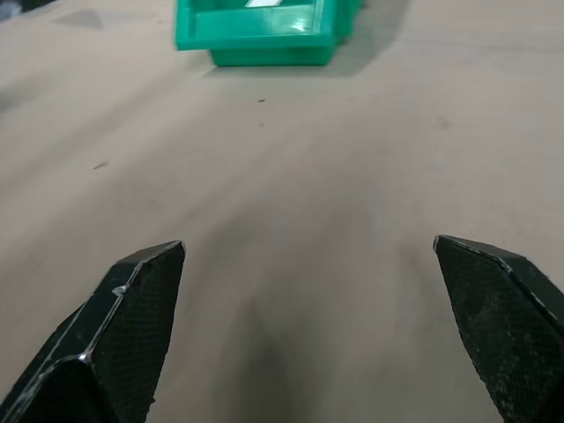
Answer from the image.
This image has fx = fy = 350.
How far from the camera would you say the spot at pixel (369, 359) is?
A: 4 inches
B: 2 inches
C: 7 inches
A: 4 inches

Depth estimate for the spot at pixel (99, 139), please.
A: 9 inches
B: 4 inches
A: 9 inches

please estimate depth for the spot at pixel (404, 331)
A: 4 inches
B: 2 inches
A: 4 inches

Which is further into the scene, the spot at pixel (210, 68) or the spot at pixel (329, 382)?
A: the spot at pixel (329, 382)
B: the spot at pixel (210, 68)
B: the spot at pixel (210, 68)

How far does the camera sit from the spot at pixel (116, 164)?
A: 8 inches
B: 13 inches
A: 8 inches

What distance is there between the spot at pixel (329, 382) and the spot at pixel (210, 68)?
A: 9 inches
B: 16 inches
A: 9 inches

What distance separates the spot at pixel (275, 395) from the camera?
A: 4 inches
B: 16 inches
C: 8 inches
D: 2 inches
A: 4 inches

Compute the norm of the vector from the spot at pixel (275, 395) to the spot at pixel (369, 359). Round it.
1 inch

